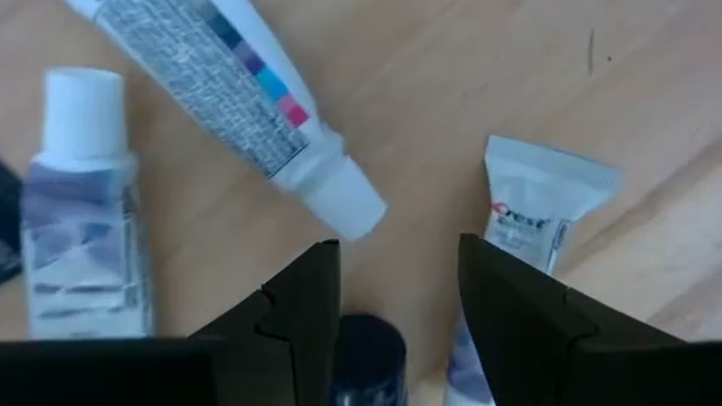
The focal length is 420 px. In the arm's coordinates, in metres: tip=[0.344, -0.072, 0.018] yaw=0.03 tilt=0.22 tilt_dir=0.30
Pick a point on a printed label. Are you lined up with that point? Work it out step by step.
Printed label: at (204, 60)
Spot straight below the gripper: (377, 220)
Error right in the picture ≈ -0.045 m
Error up in the picture ≈ 0.047 m
Picture right, in the arm's axes = (cos(yaw), sin(yaw)) = (cos(0.03), sin(0.03)) = (1.000, 0.030)
Picture up, in the arm's axes = (-sin(yaw), cos(yaw)) = (-0.030, 1.000)
Move = error right × picture right + error up × picture up = -0.045 × (1.000, 0.030) + 0.047 × (-0.030, 1.000) = (-0.046, 0.046) m
Target = tip + move = (0.344, -0.072) + (-0.046, 0.046) = (0.298, -0.026) m
Length of the move = √((-0.046)² + 0.046²) = 0.065 m
Lined up (within 0.02 m)? 0.065 ≥ 0.02, so no
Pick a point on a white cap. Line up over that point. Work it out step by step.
White cap: at (84, 116)
Spot straight below the gripper: (377, 220)
Error right in the picture ≈ -0.071 m
Error up in the picture ≈ 0.036 m
Picture right, in the arm's axes = (cos(yaw), sin(yaw)) = (cos(0.03), sin(0.03)) = (1.000, 0.030)
Picture up, in the arm's axes = (-sin(yaw), cos(yaw)) = (-0.030, 1.000)
Move = error right × picture right + error up × picture up = -0.071 × (1.000, 0.030) + 0.036 × (-0.030, 1.000) = (-0.072, 0.034) m
Target = tip + move = (0.344, -0.072) + (-0.072, 0.034) = (0.272, -0.038) m
Length of the move = √((-0.072)² + 0.034²) = 0.080 m
Lined up to begin with (within 0.02 m)? 0.080 ≥ 0.02, so no
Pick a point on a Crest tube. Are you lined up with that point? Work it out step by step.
Crest tube: at (530, 216)
Spot straight below the gripper: (377, 220)
Error right in the picture ≈ 0.045 m
Error up in the picture ≈ 0.001 m
Picture right, in the arm's axes = (cos(yaw), sin(yaw)) = (cos(0.03), sin(0.03)) = (1.000, 0.030)
Picture up, in the arm's axes = (-sin(yaw), cos(yaw)) = (-0.030, 1.000)
Move = error right × picture right + error up × picture up = 0.045 × (1.000, 0.030) + 0.001 × (-0.030, 1.000) = (0.045, 0.002) m
Target = tip + move = (0.344, -0.072) + (0.045, 0.002) = (0.389, -0.070) m
Length of the move = √(0.045² + 0.002²) = 0.045 m
Lined up (within 0.02 m)? 0.045 ≥ 0.02, so no
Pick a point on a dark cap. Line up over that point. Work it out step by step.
Dark cap: at (370, 357)
Spot straight below the gripper: (377, 220)
Error right in the picture ≈ -0.005 m
Error up in the picture ≈ -0.039 m
Picture right, in the arm's axes = (cos(yaw), sin(yaw)) = (cos(0.03), sin(0.03)) = (1.000, 0.030)
Picture up, in the arm's axes = (-sin(yaw), cos(yaw)) = (-0.030, 1.000)
Move = error right × picture right + error up × picture up = -0.005 × (1.000, 0.030) + (-0.039) × (-0.030, 1.000) = (-0.004, -0.039) m
Target = tip + move = (0.344, -0.072) + (-0.004, -0.039) = (0.340, -0.111) m
Length of the move = √((-0.004)² + (-0.039)²) = 0.039 m
Lined up to begin with (within 0.02 m)? 0.039 ≥ 0.02, so no
